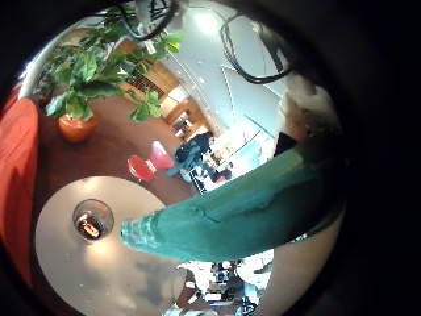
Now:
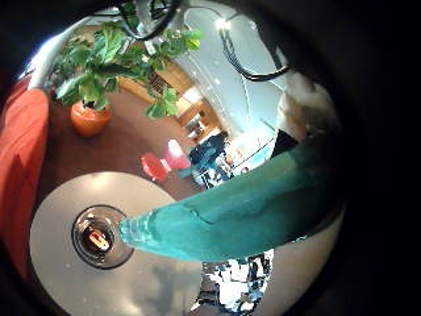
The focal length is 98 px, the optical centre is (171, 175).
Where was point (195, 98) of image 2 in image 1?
[181, 96]
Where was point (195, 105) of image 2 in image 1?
[181, 104]
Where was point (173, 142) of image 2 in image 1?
[157, 144]
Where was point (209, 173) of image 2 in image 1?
[196, 170]
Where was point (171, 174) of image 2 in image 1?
[157, 174]
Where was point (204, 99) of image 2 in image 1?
[190, 98]
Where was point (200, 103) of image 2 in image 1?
[186, 101]
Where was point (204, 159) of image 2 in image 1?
[190, 158]
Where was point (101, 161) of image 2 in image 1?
[90, 166]
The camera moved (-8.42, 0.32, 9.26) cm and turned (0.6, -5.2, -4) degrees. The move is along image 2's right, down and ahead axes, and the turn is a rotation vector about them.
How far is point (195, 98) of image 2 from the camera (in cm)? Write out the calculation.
Same point in image 1: (181, 96)
Lens distortion: too large to triangulate
Depth by eye ≈ 508.0 cm
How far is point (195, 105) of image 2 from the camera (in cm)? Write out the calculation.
Same point in image 1: (181, 104)
Lens distortion: too large to triangulate
Depth by eye ≈ 534.5 cm
